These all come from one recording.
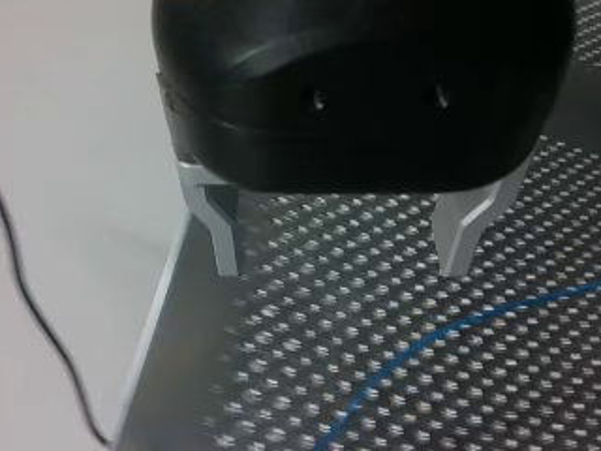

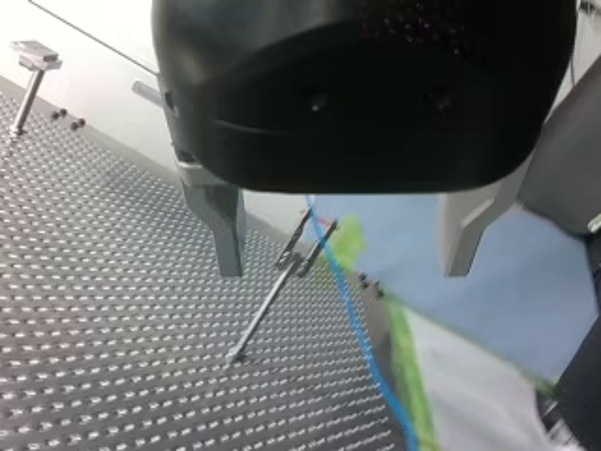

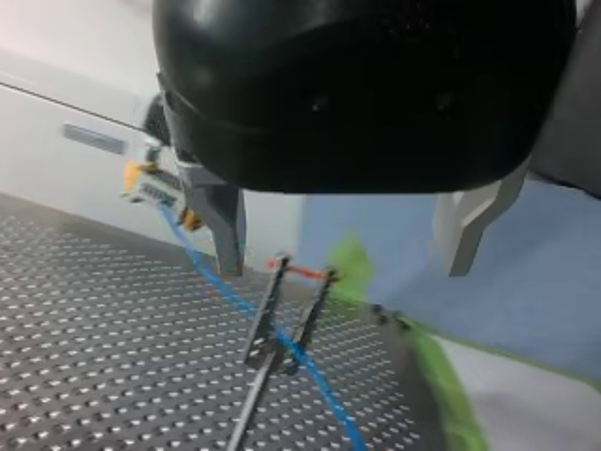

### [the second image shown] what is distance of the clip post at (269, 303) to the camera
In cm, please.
Its depth is about 52.8 cm.

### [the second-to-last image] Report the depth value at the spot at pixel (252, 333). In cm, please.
About 53.9 cm from the camera.

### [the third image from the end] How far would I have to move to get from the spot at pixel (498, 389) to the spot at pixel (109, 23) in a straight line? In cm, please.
The distance is about 43.7 cm.

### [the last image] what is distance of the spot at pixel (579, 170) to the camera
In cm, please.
118.4 cm.

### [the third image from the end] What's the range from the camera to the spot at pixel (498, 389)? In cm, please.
Estimated at 42.0 cm.

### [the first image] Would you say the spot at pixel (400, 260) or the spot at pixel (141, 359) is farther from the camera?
The spot at pixel (400, 260), it's more distant.

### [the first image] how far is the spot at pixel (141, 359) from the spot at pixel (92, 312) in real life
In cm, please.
Best guess: 4.4 cm.

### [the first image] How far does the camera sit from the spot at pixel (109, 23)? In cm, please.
I'd say 50.0 cm.

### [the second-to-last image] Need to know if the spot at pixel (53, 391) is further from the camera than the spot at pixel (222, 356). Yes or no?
no

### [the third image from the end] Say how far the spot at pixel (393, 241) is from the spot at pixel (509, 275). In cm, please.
Best guess: 10.5 cm.

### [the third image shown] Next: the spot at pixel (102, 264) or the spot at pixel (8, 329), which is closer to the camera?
The spot at pixel (8, 329) is closest.

